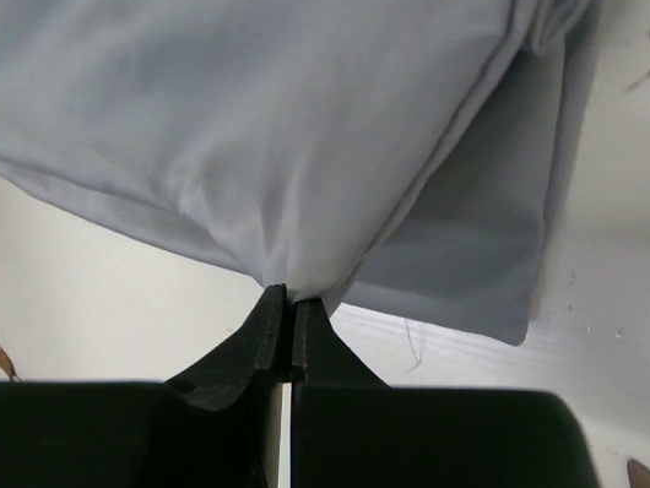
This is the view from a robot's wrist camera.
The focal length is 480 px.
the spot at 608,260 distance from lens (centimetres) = 15.7
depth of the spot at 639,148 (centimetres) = 14.3
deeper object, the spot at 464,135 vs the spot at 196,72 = spot at 196,72
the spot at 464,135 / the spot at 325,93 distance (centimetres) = 5.2
